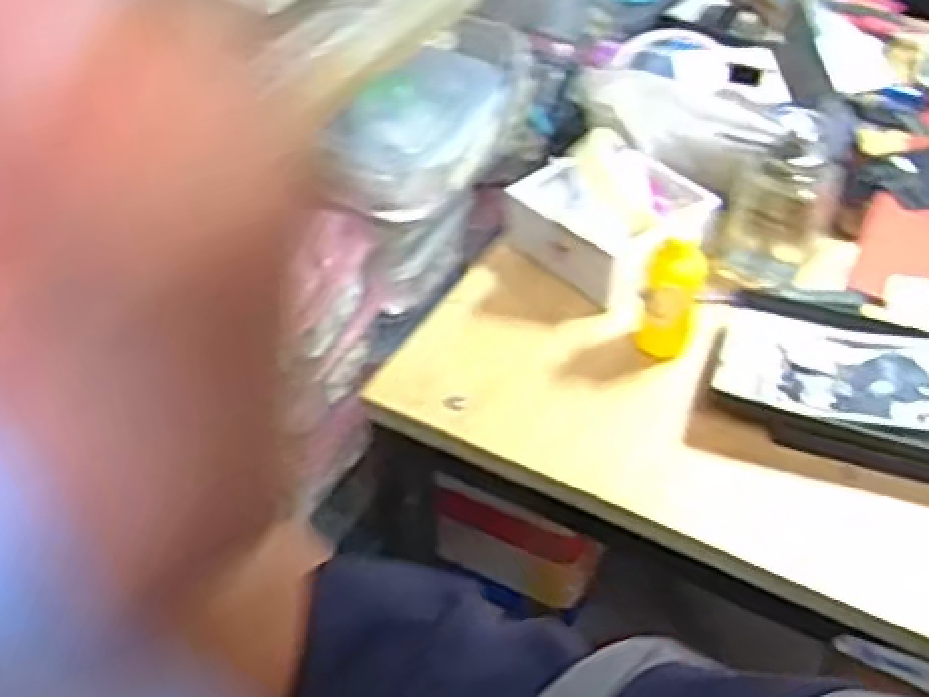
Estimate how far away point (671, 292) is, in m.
0.68
